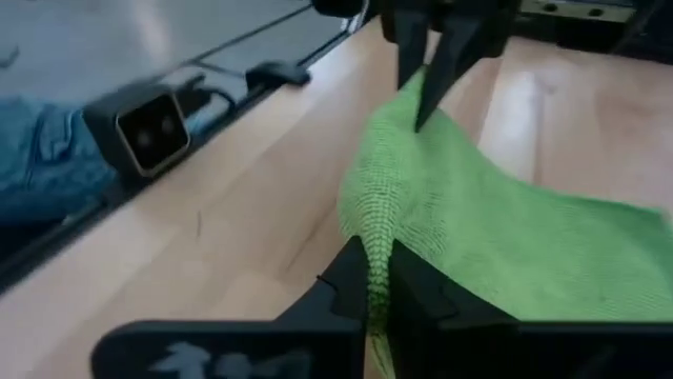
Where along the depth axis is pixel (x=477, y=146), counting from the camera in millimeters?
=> The range from the camera to pixel (x=477, y=146) is 266 mm.
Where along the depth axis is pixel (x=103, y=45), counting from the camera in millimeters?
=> The range from the camera to pixel (x=103, y=45) is 2179 mm.
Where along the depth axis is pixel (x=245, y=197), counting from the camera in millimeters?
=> The range from the camera to pixel (x=245, y=197) is 215 mm.
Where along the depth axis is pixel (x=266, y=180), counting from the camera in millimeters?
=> The range from the camera to pixel (x=266, y=180) is 227 mm.
